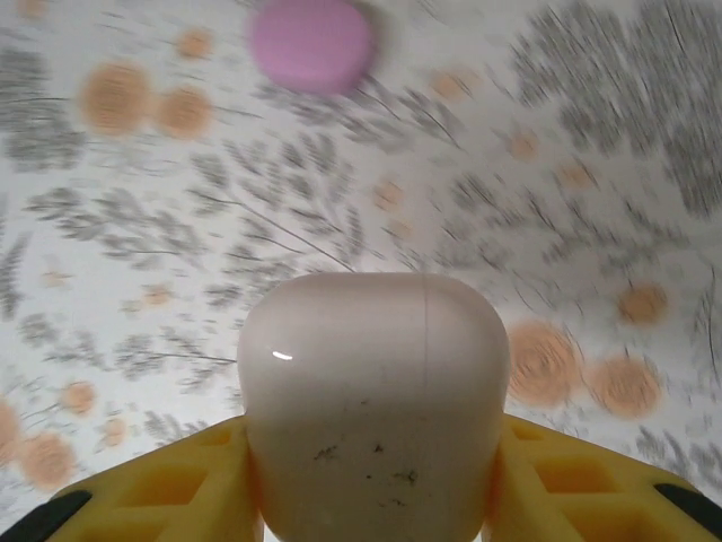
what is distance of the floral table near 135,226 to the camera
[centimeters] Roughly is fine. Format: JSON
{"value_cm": 23}

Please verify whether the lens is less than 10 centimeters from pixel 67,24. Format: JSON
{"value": false}

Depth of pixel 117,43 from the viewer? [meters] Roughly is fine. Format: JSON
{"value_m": 0.24}

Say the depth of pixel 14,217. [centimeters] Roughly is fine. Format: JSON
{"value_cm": 24}

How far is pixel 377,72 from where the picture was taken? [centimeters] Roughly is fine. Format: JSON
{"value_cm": 22}

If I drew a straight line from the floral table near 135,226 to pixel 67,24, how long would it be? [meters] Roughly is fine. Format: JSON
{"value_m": 0.13}

